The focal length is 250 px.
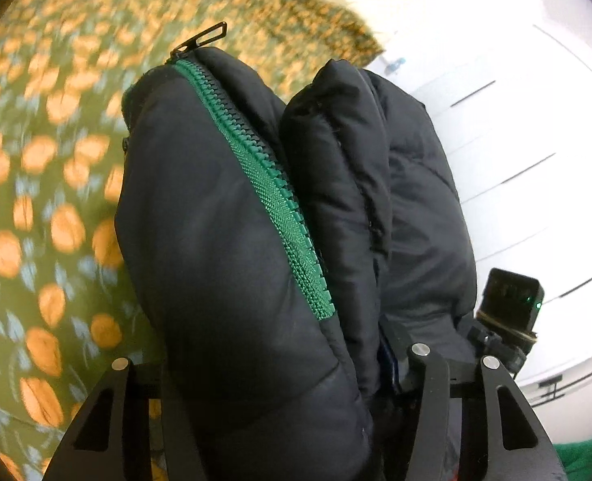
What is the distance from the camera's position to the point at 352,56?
1.143m

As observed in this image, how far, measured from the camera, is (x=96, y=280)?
14.6 cm

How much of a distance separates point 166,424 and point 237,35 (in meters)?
0.746

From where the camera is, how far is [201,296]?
6.2 cm

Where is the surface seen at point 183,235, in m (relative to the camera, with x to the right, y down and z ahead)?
(-0.032, -0.001, 0.066)

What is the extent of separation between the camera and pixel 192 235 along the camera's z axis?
6.6 centimetres

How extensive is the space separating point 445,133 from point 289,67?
1410 mm

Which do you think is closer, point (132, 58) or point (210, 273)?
point (210, 273)

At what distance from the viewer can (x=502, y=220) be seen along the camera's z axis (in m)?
1.084

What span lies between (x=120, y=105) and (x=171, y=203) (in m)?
0.256

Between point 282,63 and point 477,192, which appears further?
point 477,192

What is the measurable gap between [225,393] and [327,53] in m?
1.342

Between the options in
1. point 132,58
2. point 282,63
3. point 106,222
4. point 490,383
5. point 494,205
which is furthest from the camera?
point 494,205

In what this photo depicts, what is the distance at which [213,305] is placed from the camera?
61 millimetres

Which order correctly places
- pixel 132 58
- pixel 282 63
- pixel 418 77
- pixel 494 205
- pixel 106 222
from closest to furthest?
pixel 106 222 → pixel 132 58 → pixel 282 63 → pixel 494 205 → pixel 418 77

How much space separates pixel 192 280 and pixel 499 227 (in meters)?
1.596

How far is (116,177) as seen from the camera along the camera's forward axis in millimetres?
184

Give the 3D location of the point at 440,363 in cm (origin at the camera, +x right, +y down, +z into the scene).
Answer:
(4.8, 4.2, 6.7)

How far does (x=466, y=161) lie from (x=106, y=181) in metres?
1.793

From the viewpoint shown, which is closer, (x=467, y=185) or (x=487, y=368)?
(x=487, y=368)

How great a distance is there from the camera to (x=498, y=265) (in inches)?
42.25

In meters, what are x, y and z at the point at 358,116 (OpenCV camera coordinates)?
(0.023, -0.046, 0.082)

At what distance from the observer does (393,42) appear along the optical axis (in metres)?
1.294
